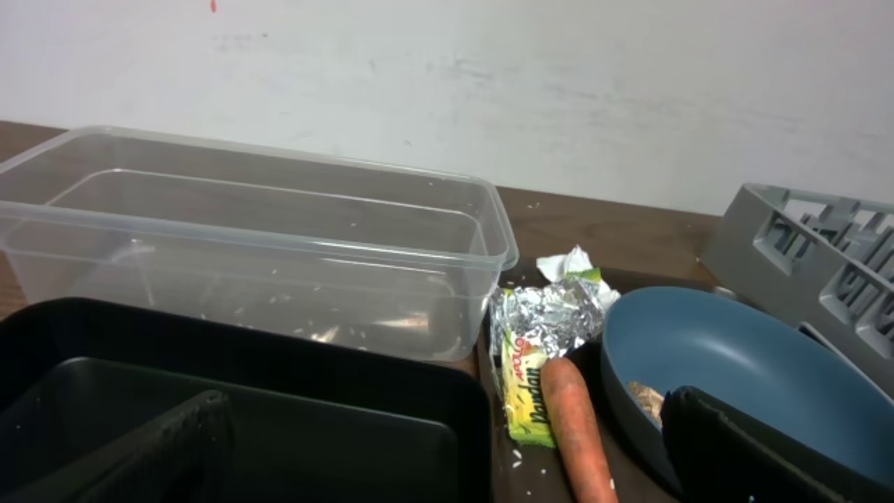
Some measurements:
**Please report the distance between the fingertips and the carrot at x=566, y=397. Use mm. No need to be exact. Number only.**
218

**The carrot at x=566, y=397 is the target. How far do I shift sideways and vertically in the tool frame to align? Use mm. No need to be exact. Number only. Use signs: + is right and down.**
[75, 140]

